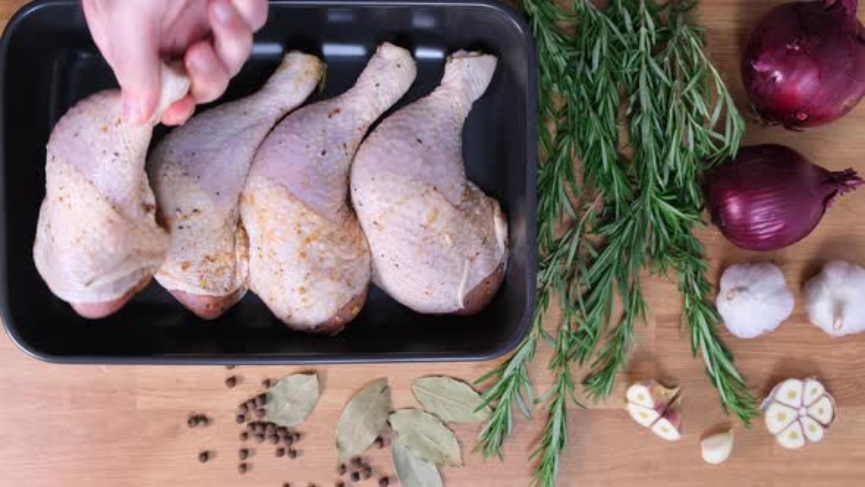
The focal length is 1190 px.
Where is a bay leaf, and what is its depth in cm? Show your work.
Pixel: (362, 420)
Endpoints: (337, 461), (386, 379)
Size in pixels = sqrt((386 - 337)^2 + (461 - 379)^2) = 96 px
Physical size ≈ 5.8 cm
Depth = focal length * physical size / size in pixels = 1190 * 5.8 / 96 = 71.9 cm
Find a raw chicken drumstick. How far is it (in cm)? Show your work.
Pixel: (317, 203)
Endpoints: (285, 320), (378, 47)
Size in pixels = sqrt((378 - 285)^2 + (320 - 47)^2) = 288 px
Physical size ≈ 16.0 cm
Depth = focal length * physical size / size in pixels = 1190 * 16.0 / 288 = 66.1 cm
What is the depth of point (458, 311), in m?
0.687
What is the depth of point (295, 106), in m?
0.680
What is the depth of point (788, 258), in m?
0.731
